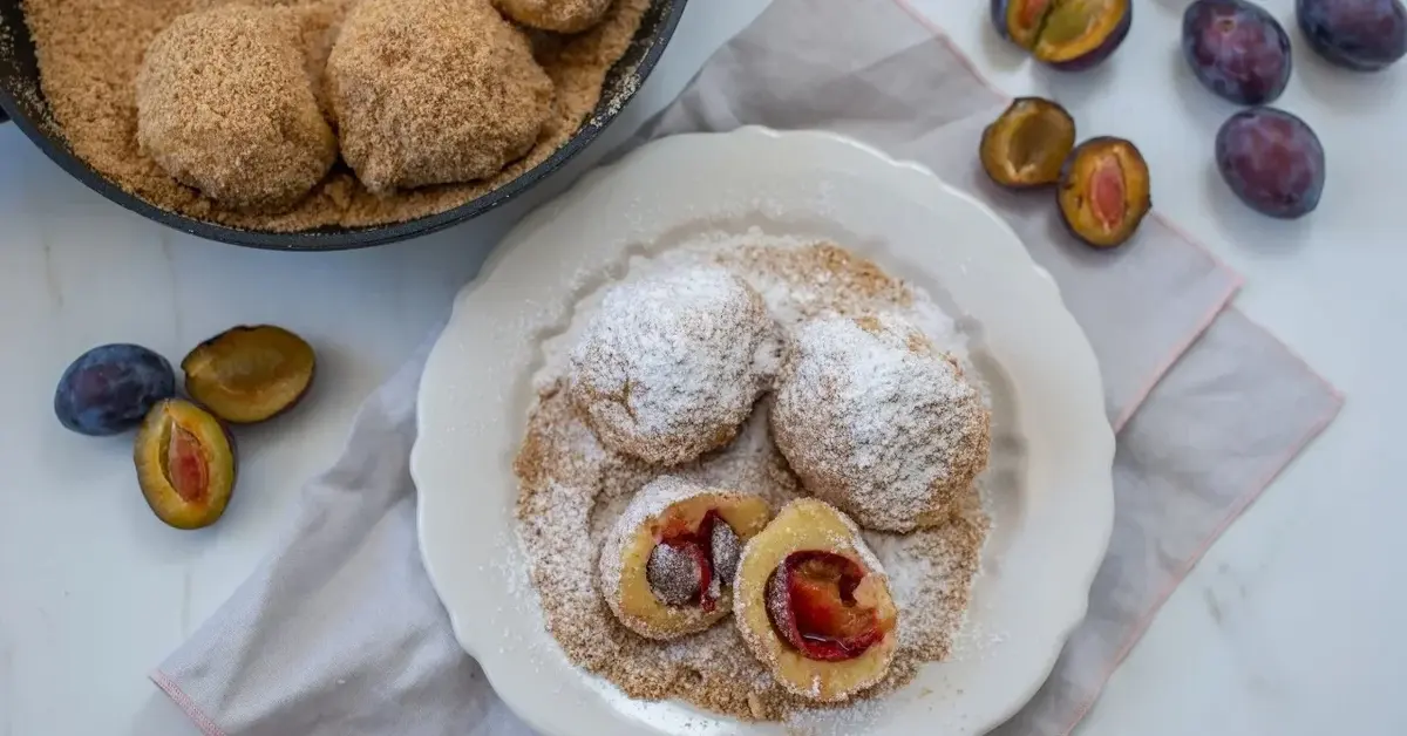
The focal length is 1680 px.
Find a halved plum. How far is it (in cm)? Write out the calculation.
Pixel: (184, 463)
Edge pixels: (169, 399), (198, 527)
Size in pixels = √((198 - 169)² + (527 - 399)²) = 131 px
Physical size ≈ 4.7 cm
Distance = focal length × physical size / size in pixels = 1680 × 4.7 / 131 = 60.3 cm
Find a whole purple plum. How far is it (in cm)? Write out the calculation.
Pixel: (111, 389)
Edge pixels: (54, 411), (170, 366)
Size in pixels = √((170 - 54)² + (411 - 366)²) = 124 px
Physical size ≈ 4.5 cm
Distance = focal length × physical size / size in pixels = 1680 × 4.5 / 124 = 61.0 cm
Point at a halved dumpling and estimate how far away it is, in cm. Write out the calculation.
Pixel: (816, 604)
Edge pixels: (787, 504), (847, 699)
Size in pixels = √((847 - 787)² + (699 - 504)²) = 204 px
Physical size ≈ 6.7 cm
Distance = focal length × physical size / size in pixels = 1680 × 6.7 / 204 = 55.2 cm
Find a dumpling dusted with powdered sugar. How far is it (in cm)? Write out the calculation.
Pixel: (878, 421)
Edge pixels: (796, 331), (955, 499)
Size in pixels = √((955 - 796)² + (499 - 331)²) = 231 px
Physical size ≈ 7.8 cm
Distance = focal length × physical size / size in pixels = 1680 × 7.8 / 231 = 56.7 cm
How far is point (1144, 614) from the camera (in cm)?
61.0
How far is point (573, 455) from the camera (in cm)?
60.0
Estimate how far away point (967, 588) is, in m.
0.591
